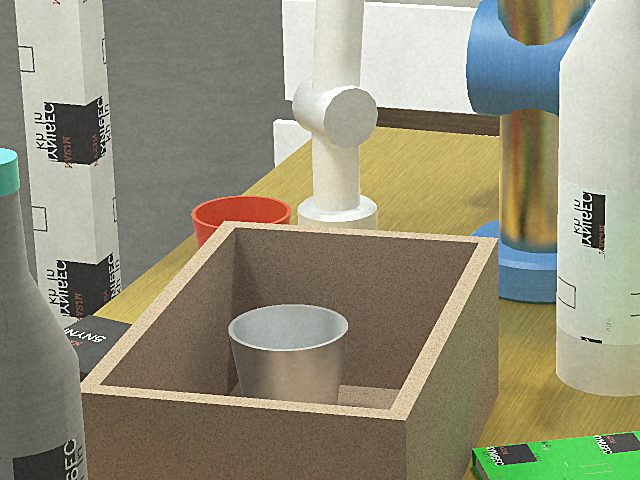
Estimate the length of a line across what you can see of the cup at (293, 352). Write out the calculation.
True span ~ 7.5 cm
Opposite edges: (232, 347), (343, 357)
Span in the image = sqrt((343 - 232)**2 + (357 - 347)**2) = 111 px
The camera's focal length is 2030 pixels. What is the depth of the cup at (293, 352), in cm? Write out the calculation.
Depth = focal length * true span / span in the image = 2030 * 7.5 / 111 = 137.2 cm
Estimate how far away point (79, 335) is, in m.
1.510
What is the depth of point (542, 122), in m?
1.586
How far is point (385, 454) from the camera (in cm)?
115.6
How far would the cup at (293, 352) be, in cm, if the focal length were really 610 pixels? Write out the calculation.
Depth = focal length * true span / span in the image = 610 * 7.5 / 111 = 41.2 cm
